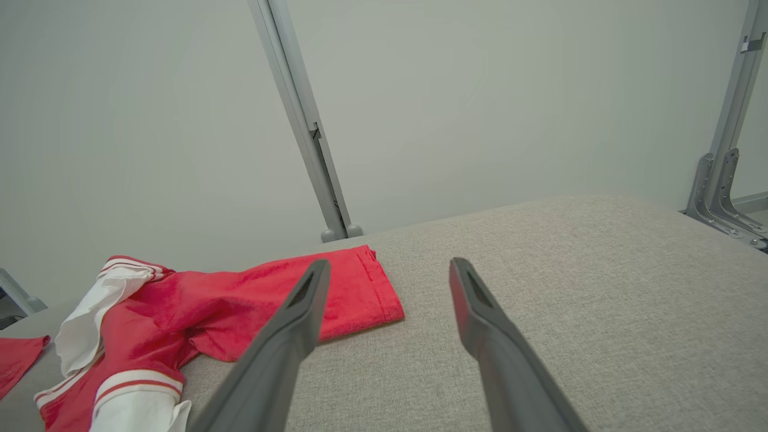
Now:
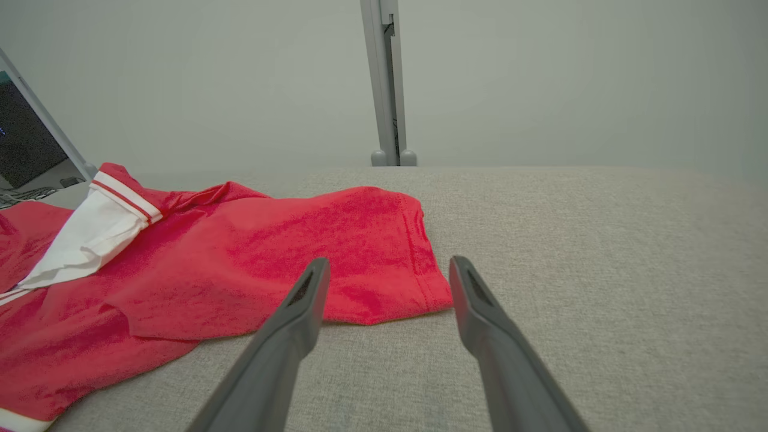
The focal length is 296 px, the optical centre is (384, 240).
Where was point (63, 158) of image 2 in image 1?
[3, 295]
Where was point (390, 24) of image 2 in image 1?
[316, 130]
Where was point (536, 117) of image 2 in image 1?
[450, 179]
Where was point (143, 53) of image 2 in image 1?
[91, 183]
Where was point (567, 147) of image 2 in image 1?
[482, 196]
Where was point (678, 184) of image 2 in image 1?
[554, 207]
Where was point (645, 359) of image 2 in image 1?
[545, 337]
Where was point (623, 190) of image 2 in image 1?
[515, 220]
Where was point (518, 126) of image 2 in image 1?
[438, 188]
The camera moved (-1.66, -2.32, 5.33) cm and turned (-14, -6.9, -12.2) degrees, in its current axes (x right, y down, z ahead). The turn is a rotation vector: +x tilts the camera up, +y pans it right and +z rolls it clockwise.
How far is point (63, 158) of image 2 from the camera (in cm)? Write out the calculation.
Match in image 1: (3, 295)
Lens distortion: too large to triangulate
Depth ~ 155.5 cm
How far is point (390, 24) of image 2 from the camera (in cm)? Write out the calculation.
Match in image 1: (316, 130)
Lens distortion: small
With the camera's turn undone = (316, 130) rotated by (14, 6.9, 12.2) degrees = (382, 31)
Disparity in x = 382 - 390 = -8 px, too small to triangulate
Depth ~ 53.8 cm
